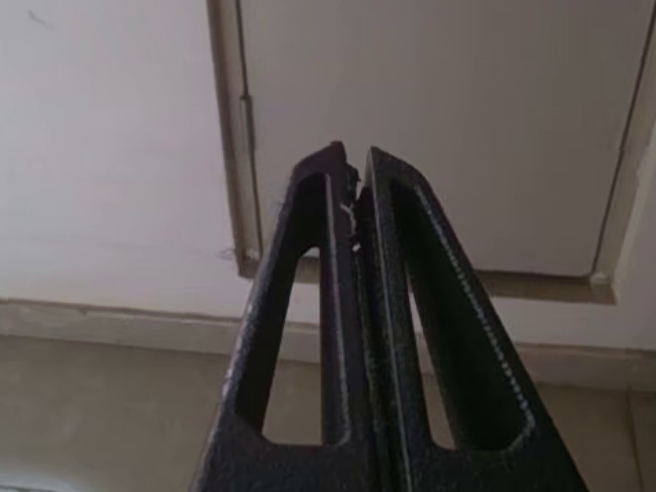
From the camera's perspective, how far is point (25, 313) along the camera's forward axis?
4.889 feet

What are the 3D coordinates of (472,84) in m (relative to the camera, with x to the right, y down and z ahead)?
(0.179, -0.205, 1.150)

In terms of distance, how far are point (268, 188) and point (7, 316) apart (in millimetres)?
534

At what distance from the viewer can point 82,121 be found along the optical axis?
48.10 inches

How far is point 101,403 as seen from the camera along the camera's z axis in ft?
4.71

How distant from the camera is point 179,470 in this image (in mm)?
1350

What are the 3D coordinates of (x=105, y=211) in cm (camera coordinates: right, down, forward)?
(-33.3, -5.2, 133.1)

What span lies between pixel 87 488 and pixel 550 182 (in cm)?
79.5

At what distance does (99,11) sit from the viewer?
3.613ft

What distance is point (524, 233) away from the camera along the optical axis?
1.31 metres

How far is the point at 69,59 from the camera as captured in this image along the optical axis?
1153 mm

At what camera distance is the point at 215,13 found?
3.611 ft

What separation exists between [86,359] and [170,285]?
0.21m

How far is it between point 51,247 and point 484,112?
692 mm

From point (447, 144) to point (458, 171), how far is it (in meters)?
0.05

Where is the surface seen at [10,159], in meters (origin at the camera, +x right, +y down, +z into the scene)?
(-0.460, -0.126, 1.279)

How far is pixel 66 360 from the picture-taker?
149.3 centimetres

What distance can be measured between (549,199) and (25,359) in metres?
0.88
